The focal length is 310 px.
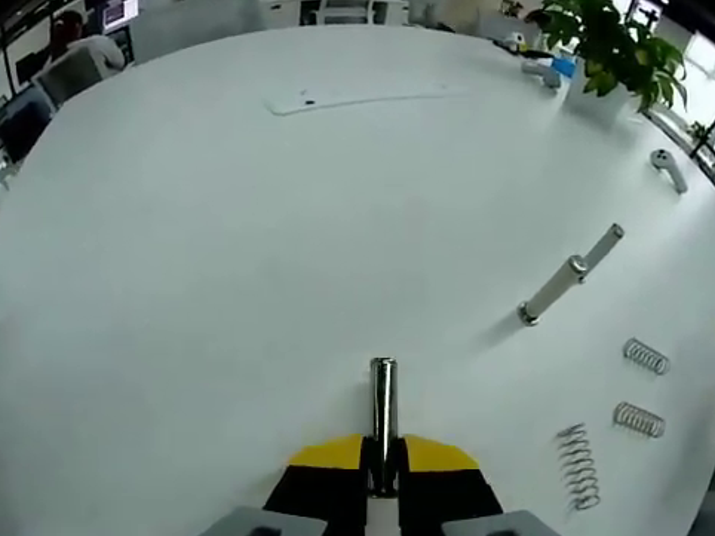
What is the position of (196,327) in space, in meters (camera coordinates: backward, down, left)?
(-0.163, 0.032, 0.094)

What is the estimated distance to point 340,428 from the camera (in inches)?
5.39

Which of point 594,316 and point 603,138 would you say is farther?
point 603,138

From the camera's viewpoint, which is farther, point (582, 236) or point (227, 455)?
point (582, 236)

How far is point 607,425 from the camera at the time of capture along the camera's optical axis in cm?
13.6

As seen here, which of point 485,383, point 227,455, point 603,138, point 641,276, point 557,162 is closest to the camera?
point 227,455

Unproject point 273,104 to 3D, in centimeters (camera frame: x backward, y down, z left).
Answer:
(-33.3, -19.6, 10.4)

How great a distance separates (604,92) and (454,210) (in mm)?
593

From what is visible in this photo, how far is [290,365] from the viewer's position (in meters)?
0.155

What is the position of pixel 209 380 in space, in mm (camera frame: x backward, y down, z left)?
(-145, 57, 79)

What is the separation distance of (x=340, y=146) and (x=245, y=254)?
0.476 feet

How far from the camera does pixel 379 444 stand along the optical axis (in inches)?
4.21

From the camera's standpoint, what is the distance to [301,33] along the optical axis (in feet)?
2.087

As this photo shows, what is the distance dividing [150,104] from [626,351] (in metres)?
0.640

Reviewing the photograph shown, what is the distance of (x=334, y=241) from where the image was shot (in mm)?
207

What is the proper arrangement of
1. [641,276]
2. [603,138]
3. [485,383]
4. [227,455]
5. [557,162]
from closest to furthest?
1. [227,455]
2. [485,383]
3. [641,276]
4. [557,162]
5. [603,138]

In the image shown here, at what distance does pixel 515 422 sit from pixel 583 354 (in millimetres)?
78

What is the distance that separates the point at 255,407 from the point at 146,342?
0.268 feet

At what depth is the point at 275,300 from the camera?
0.581 ft

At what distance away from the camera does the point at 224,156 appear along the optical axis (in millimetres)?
262

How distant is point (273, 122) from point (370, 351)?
0.263 m

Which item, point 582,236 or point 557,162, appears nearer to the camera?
point 582,236

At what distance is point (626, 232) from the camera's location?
0.262 m
